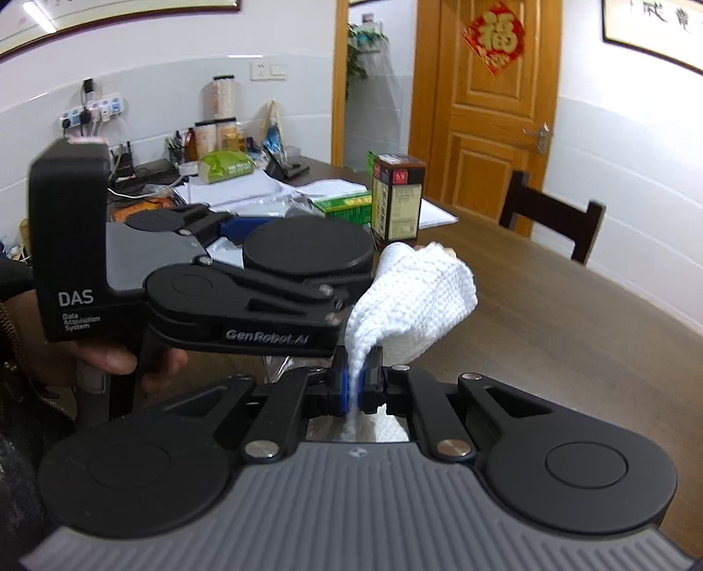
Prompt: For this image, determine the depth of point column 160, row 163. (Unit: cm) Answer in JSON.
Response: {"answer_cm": 105.4}

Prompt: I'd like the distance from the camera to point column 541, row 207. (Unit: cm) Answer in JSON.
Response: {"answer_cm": 104.8}

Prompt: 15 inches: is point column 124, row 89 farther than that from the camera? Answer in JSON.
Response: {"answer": true}

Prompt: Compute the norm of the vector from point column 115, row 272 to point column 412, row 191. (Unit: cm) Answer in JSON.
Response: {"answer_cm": 47.2}

